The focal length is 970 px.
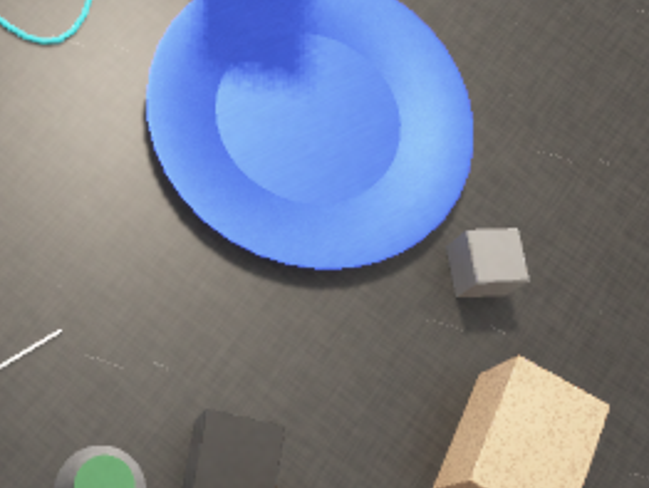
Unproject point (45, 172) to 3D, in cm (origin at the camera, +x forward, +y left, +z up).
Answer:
(64.5, 19.0, 4.9)

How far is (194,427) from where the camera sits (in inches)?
24.08

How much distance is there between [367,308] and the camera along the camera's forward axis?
2.221 feet

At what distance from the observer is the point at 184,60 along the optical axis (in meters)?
0.69

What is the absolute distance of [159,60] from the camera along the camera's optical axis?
0.68m

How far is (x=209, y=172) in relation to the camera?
0.67 metres

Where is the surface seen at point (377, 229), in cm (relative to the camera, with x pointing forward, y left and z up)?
(68.5, -3.5, 1.1)

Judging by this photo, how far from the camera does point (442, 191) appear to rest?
2.317ft

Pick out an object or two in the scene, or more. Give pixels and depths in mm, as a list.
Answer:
- box [523, 449]: 609 mm

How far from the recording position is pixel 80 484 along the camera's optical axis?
18.56 inches

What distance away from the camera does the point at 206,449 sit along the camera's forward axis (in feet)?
1.86
